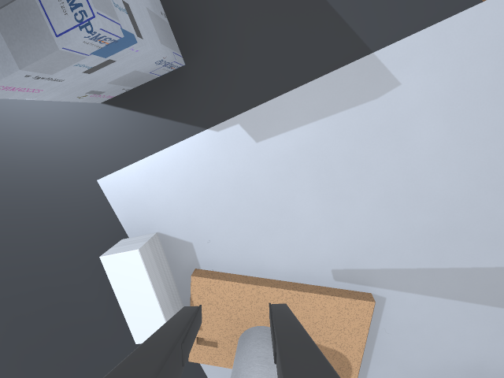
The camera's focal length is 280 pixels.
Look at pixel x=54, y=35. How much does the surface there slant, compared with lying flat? 0 deg
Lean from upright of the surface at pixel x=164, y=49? 0 deg
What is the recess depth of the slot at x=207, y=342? 0.5cm
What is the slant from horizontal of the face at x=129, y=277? 0 deg
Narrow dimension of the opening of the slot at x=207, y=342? 0.6cm
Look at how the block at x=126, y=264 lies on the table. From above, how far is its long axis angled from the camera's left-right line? 75 deg
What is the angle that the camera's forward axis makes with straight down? 17 deg
